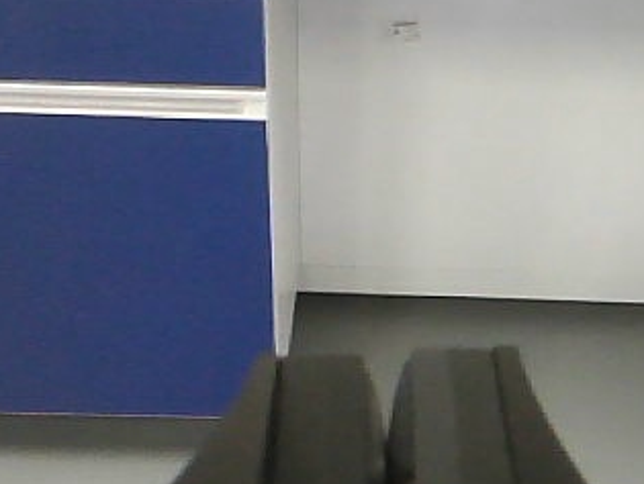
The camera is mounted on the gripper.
Work out how far the spot at pixel 142,364 is from the camera's viewpoint. Use a full sentence.
The picture puts the spot at pixel 142,364 at a depth of 1.25 m.

Work out how far the spot at pixel 281,45 is from the camera's viewpoint. Use a full sentence.
The picture puts the spot at pixel 281,45 at a depth of 1.15 m.

Work out how far the spot at pixel 240,186 is from the camera's viewpoint. Use a full sentence.
The picture puts the spot at pixel 240,186 at a depth of 1.10 m.

Work out how far the spot at pixel 358,97 is from the camera's viewpoint. Use a full sentence.
The picture puts the spot at pixel 358,97 at a depth of 1.40 m.

Work out how far the spot at pixel 168,7 is from the camera's viewpoint. Use a full sentence.
The picture puts the spot at pixel 168,7 at a depth of 1.00 m.

